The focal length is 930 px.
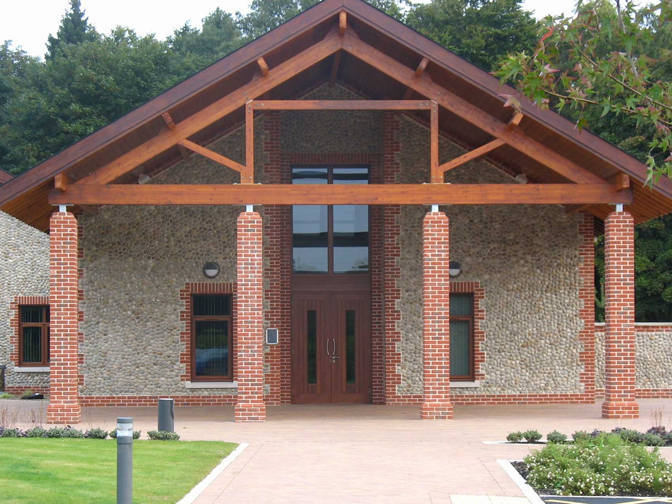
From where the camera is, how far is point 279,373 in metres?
19.2

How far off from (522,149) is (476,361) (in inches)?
215

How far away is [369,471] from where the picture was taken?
414 inches

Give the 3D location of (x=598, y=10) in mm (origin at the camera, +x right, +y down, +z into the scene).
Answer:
(2002, -1841, 7067)

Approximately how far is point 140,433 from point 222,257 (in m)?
6.52

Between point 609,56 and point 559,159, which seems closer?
point 609,56

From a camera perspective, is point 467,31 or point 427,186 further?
point 467,31

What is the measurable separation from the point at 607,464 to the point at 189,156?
12073 millimetres

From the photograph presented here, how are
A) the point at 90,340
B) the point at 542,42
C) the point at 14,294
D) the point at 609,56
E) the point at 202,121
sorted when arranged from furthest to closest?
the point at 14,294 > the point at 90,340 > the point at 202,121 > the point at 609,56 > the point at 542,42

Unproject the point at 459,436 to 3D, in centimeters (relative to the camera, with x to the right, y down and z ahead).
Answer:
(183, 272, 1370)

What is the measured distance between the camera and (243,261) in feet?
51.8

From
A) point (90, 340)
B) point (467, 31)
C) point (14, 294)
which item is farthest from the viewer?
point (467, 31)

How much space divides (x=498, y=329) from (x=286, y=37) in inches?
310

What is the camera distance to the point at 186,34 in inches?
1878

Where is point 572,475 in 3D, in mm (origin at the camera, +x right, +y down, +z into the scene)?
(2376, 2240, 9306)

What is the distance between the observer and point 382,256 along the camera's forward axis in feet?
63.6

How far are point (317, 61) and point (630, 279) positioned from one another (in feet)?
21.6

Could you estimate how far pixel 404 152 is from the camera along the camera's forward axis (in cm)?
1946

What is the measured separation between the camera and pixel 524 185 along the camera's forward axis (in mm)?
15907

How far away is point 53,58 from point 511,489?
40451 millimetres

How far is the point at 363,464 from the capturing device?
11.1m

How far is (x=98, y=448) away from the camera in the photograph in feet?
39.0
